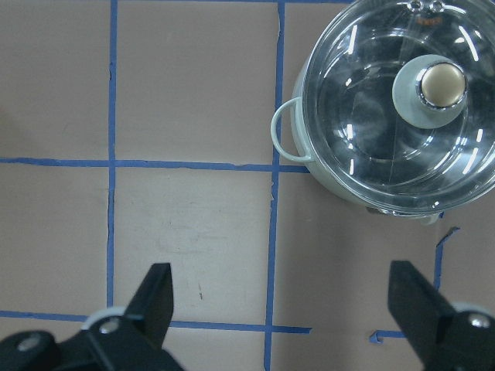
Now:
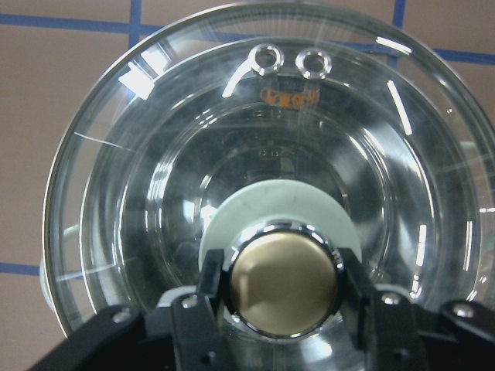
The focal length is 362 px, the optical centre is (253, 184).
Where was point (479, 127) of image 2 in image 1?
out of view
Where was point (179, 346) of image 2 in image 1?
on the gripper
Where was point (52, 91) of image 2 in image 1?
[241, 54]
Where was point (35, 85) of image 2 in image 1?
[230, 50]
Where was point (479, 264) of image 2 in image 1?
out of view
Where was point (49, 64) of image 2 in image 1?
[238, 37]
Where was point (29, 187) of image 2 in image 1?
[225, 114]
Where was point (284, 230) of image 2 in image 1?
[443, 63]
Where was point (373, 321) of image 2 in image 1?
on the gripper
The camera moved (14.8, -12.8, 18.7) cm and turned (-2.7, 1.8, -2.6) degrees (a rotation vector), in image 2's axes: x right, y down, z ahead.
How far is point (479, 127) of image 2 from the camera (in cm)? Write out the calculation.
In image 1: out of view, so can't triangulate
Depth ≈ 16.5 cm
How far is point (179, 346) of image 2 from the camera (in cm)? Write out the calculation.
In image 1: it moves with the camera, so can't triangulate
Depth ≈ 8.5 cm
